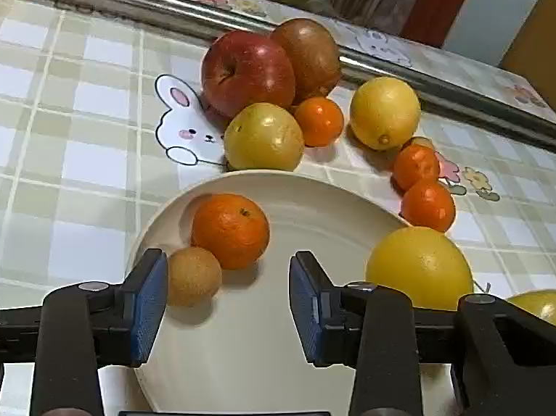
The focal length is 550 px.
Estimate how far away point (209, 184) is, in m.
0.271
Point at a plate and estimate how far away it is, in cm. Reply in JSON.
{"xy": [229, 356], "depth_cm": 22.5}
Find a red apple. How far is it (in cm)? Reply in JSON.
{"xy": [244, 68], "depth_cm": 34.1}
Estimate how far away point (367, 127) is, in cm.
38.9
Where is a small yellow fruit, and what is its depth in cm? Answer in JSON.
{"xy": [265, 137], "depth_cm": 31.0}
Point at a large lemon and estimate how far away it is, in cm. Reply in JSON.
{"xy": [386, 107], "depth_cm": 38.5}
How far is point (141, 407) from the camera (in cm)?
19.3
